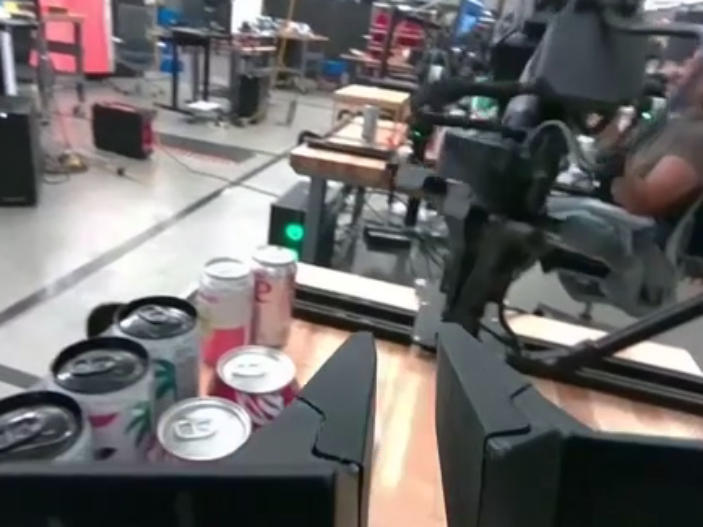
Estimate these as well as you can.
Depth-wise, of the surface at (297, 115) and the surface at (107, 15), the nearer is the surface at (107, 15).
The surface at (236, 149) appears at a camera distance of 489 centimeters.
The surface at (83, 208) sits 320 centimeters from the camera.
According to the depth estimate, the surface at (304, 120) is 561 centimeters from the camera.
